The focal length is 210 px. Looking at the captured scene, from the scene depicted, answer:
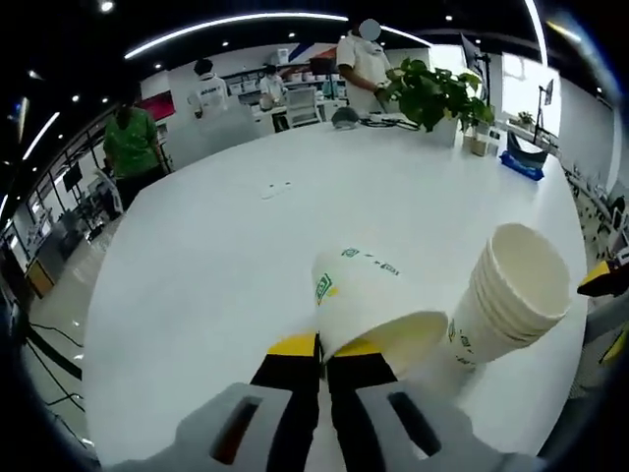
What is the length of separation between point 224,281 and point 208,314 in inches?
1.92

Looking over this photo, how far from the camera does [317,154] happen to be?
54.6 cm

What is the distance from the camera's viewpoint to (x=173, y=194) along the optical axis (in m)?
0.50

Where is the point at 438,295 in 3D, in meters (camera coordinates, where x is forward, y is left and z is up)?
(0.189, -0.126, -0.064)

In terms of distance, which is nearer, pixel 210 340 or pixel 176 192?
pixel 210 340

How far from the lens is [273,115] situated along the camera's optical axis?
233.8cm

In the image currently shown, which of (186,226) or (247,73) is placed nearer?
(186,226)

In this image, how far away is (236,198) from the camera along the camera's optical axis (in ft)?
1.33

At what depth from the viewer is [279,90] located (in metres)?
2.62

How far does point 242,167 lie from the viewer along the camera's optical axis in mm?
552

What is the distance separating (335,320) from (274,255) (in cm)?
18.1

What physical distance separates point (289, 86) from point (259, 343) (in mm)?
4380

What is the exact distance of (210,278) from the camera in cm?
24.3

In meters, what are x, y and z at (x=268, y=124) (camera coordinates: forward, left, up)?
(2.267, 0.651, 1.378)

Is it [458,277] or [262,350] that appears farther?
[458,277]

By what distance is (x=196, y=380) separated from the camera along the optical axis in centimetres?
14.0

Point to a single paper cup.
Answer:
(368,300)

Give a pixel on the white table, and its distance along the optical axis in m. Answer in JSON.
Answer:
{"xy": [246, 235], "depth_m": 0.304}

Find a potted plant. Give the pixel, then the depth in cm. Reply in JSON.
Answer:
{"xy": [432, 92], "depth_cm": 43.6}

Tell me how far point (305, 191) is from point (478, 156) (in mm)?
571
